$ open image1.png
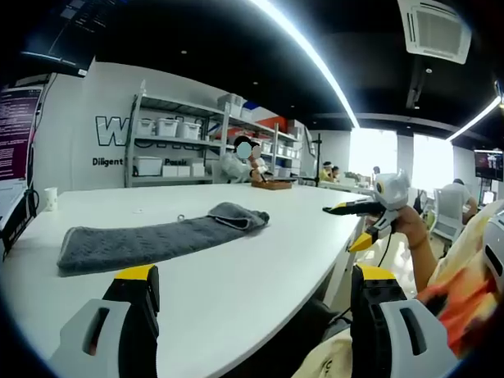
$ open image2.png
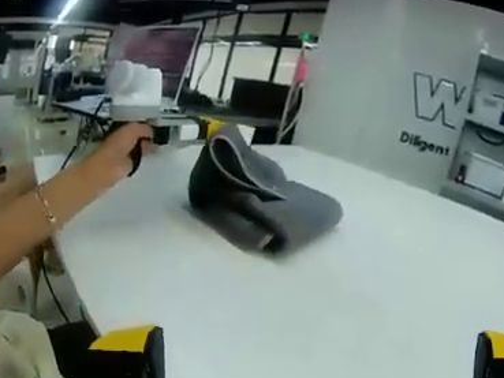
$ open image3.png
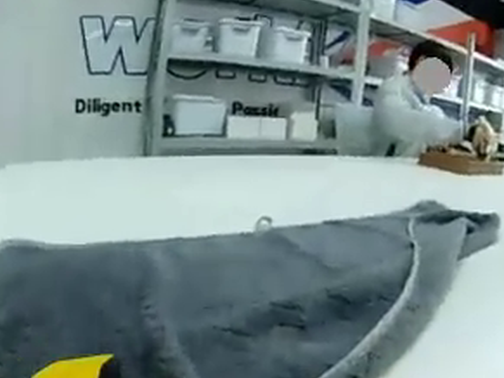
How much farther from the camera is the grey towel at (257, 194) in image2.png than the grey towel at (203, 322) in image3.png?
15.3cm.
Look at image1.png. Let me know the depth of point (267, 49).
About 206.5cm.
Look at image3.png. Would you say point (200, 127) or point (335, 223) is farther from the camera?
Point (200, 127).
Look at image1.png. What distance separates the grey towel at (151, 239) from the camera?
About 33.6cm.
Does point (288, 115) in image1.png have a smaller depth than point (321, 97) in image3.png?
No.
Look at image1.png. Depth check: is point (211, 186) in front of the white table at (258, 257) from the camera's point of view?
No.
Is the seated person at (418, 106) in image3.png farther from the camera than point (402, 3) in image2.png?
No.
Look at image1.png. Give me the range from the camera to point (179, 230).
About 41.8cm.
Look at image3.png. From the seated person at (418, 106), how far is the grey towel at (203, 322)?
About 160.1cm.
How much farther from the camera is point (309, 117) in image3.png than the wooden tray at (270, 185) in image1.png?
141.6cm.
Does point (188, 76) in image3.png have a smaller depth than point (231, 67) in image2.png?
Yes.
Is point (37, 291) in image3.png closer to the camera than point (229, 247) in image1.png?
Yes.
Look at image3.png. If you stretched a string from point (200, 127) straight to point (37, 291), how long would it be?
About 229.5cm.
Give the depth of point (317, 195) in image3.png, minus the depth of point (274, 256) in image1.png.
38.1cm.
